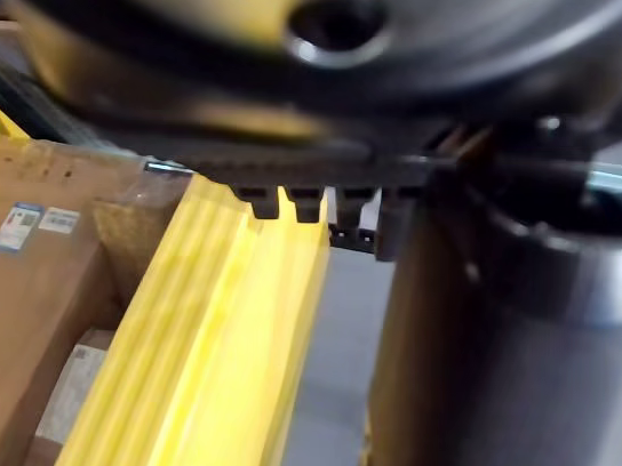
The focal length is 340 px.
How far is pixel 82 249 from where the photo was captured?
16.46 inches

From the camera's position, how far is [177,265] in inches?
7.59

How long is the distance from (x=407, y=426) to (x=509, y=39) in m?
0.05

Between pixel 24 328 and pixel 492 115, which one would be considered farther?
pixel 24 328

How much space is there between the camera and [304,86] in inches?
1.73

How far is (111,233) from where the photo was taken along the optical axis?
41.3 cm

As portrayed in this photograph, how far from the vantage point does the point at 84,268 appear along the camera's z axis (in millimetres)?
406

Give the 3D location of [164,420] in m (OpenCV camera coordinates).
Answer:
(-0.071, 0.091, 0.161)

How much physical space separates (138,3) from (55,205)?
0.51 m

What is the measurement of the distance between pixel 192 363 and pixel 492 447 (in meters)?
0.17

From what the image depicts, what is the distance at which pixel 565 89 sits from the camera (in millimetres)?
42

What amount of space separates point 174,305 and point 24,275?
345mm

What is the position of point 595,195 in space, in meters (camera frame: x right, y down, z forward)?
(0.038, -0.005, 0.044)

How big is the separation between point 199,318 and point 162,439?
0.194ft

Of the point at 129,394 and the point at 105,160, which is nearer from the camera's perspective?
the point at 129,394

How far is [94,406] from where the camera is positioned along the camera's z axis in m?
0.17

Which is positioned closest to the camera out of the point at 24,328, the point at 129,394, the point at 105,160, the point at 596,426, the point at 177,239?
the point at 596,426

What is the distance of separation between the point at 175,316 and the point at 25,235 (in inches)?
14.97

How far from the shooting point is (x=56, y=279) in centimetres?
40.1

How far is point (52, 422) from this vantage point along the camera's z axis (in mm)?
348

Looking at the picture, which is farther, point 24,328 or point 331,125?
point 24,328

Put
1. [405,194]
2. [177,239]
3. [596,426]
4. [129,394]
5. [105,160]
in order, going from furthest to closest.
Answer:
[105,160], [177,239], [129,394], [405,194], [596,426]

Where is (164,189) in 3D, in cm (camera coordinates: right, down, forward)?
(-17.7, -5.2, 42.6)
